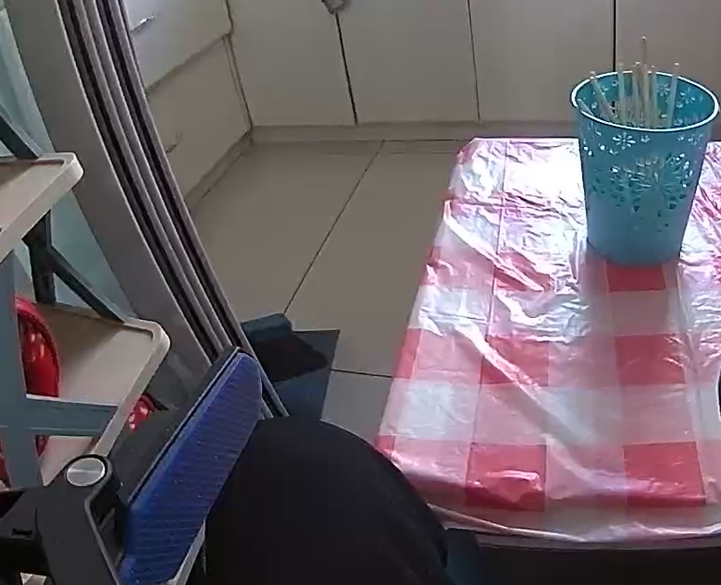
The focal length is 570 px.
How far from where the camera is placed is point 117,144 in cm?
46.7

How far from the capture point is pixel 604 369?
42.9 cm

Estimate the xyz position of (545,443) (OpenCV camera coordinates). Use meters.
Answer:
(0.129, 0.114, 0.392)

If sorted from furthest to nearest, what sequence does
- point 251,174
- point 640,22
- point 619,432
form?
point 251,174 → point 640,22 → point 619,432

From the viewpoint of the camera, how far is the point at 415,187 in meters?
1.464

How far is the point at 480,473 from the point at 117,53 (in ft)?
1.476

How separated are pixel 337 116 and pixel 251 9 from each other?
416 millimetres

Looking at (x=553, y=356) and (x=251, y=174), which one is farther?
(x=251, y=174)

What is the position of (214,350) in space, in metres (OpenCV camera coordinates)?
(-0.166, 0.069, 0.629)

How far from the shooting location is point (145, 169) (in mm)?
489

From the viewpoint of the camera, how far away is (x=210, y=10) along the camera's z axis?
1429mm

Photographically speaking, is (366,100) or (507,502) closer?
(507,502)

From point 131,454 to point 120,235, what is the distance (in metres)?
0.465

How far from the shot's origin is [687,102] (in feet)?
1.479

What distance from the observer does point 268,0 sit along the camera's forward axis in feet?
4.731

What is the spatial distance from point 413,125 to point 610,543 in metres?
1.421

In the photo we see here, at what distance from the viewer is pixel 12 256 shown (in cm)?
30.3
